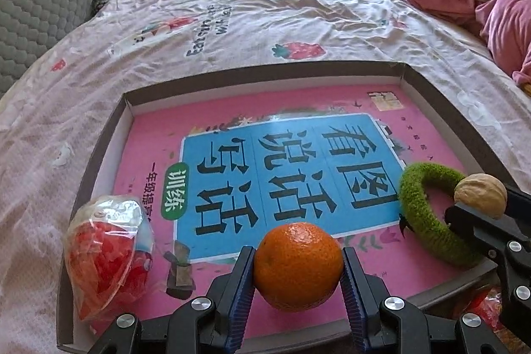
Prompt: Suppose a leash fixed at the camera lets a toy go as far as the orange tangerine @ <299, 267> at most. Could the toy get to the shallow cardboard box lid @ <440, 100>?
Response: No.

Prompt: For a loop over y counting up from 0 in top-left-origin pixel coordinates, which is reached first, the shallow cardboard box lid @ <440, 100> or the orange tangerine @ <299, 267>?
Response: The shallow cardboard box lid.

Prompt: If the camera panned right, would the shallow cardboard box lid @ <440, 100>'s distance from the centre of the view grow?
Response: No.

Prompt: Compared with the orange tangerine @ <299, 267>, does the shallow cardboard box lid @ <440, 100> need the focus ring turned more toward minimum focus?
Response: No.

